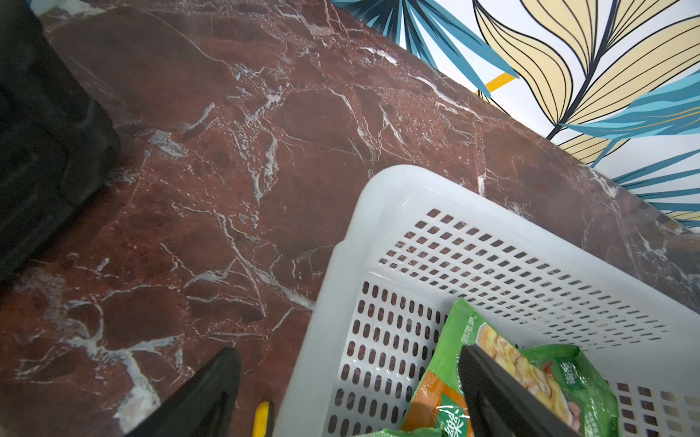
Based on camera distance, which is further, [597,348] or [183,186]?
[597,348]

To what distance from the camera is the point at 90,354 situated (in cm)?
15.1

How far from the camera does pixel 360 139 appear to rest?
0.917 feet

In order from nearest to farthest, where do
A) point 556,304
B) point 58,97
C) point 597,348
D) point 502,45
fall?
point 58,97 → point 556,304 → point 597,348 → point 502,45

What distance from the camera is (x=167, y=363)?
162 millimetres

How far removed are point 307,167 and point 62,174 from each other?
162 mm

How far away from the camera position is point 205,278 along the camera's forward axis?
185 millimetres

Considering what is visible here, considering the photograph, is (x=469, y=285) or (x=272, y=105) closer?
(x=469, y=285)

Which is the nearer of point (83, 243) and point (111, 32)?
point (83, 243)

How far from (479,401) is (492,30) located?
0.43m

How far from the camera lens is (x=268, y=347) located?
0.602ft

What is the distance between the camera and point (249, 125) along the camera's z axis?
240 mm

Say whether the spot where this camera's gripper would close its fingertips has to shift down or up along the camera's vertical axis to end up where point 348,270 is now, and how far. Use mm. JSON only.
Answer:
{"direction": "up", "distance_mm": 28}

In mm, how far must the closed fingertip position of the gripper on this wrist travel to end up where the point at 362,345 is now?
118

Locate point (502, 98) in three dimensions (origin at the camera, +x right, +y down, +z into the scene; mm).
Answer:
(260, -190, 417)

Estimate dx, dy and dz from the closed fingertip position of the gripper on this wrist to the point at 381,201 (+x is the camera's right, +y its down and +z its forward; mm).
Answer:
(17, -59, 39)

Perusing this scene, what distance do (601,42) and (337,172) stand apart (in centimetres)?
39.5

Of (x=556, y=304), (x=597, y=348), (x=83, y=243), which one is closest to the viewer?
(x=83, y=243)

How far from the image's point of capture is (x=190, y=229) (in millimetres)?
193

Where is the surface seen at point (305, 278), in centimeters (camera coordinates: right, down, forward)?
(-3.7, 4.9, 20.9)

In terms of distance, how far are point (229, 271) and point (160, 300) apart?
4.6cm

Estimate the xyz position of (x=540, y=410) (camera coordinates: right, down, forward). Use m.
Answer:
(0.049, 0.046, 0.062)

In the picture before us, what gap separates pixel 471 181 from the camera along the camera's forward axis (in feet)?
1.04

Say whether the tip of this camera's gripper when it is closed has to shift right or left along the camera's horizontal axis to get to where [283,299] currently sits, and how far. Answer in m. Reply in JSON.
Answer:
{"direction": "left", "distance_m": 0.053}

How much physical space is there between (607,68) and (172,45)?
1.802 ft

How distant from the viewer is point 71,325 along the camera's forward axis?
15.3 centimetres

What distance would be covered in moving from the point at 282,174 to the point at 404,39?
1.018 ft
